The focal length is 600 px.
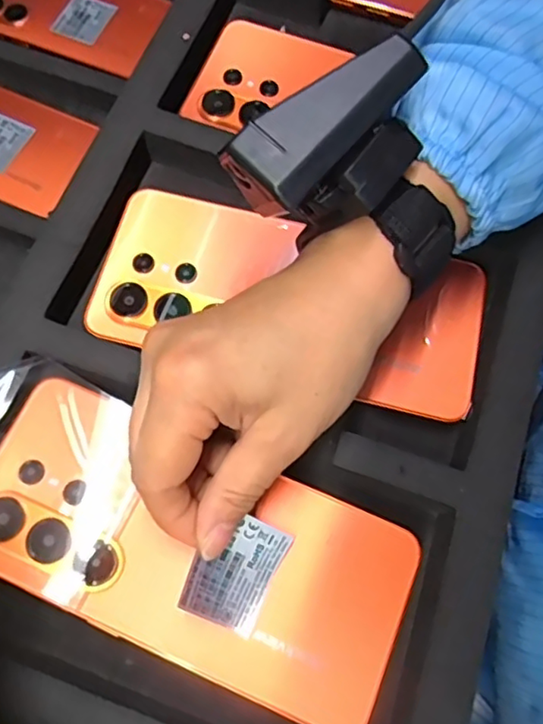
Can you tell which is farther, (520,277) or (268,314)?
(520,277)

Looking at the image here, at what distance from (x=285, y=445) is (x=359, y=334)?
45 millimetres

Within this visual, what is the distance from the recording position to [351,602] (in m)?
0.23

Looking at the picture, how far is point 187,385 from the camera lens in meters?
0.19

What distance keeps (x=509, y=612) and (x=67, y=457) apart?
0.21m

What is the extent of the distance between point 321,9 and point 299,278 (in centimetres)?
19.5

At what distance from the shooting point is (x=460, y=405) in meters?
0.26

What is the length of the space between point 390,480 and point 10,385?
0.514 ft

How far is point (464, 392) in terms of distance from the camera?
25.8cm

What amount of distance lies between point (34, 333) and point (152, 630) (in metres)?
0.12

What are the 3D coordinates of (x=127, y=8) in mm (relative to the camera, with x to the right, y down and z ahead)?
(-106, -260, 438)

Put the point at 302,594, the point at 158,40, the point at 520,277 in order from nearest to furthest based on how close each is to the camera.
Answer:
the point at 302,594 < the point at 520,277 < the point at 158,40

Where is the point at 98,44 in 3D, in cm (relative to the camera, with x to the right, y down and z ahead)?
(-12.4, -22.8, 42.8)

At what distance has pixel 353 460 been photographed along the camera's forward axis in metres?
0.23

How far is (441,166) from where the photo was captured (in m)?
0.21

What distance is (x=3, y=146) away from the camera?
0.40m

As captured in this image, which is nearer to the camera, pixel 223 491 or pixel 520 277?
pixel 223 491

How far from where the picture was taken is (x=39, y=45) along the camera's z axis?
1.400 ft

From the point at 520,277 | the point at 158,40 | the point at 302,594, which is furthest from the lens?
the point at 158,40

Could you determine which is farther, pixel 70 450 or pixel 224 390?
pixel 70 450

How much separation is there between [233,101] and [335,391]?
179 millimetres

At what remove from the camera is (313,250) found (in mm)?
218

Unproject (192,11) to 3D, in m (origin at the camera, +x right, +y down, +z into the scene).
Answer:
(-0.040, -0.179, 0.304)
